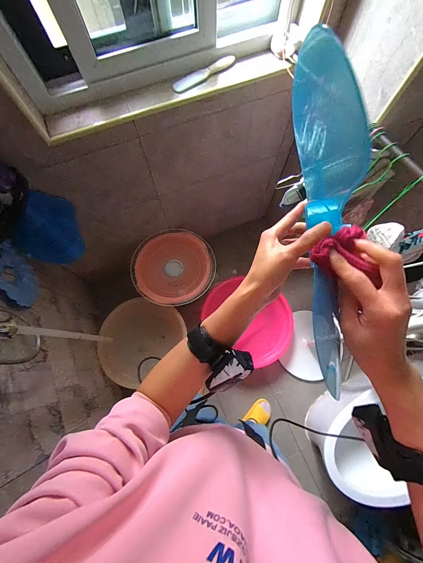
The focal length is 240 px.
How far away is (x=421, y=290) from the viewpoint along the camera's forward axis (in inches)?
33.52

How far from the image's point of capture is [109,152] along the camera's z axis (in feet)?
2.876

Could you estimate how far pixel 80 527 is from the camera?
0.176 meters

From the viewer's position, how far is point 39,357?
77.1 centimetres

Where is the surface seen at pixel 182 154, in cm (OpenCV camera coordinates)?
(-11.7, -50.9, 95.0)

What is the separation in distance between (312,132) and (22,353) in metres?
0.894

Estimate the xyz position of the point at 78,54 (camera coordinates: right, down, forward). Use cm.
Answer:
(-35.1, -59.9, 62.6)

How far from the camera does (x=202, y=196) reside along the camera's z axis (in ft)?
3.939

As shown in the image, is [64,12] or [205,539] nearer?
[205,539]

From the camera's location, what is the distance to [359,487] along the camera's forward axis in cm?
84.0

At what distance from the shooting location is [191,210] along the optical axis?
4.122ft

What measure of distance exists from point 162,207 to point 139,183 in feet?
0.536

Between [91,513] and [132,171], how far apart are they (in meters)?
1.061

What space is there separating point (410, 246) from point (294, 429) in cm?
103.0

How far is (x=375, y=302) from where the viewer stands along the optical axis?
9.12 inches

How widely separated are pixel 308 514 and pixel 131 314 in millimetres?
1181

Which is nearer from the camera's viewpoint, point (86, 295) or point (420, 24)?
point (420, 24)

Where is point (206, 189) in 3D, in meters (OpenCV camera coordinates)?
(-0.025, -0.453, 1.164)

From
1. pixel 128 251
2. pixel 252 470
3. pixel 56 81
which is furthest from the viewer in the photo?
pixel 128 251

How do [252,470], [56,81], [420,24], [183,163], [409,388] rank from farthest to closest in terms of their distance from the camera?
[183,163], [56,81], [420,24], [252,470], [409,388]

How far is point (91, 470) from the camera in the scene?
0.749 feet

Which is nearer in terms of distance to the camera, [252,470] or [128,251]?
[252,470]

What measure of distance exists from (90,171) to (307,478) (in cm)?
168.5
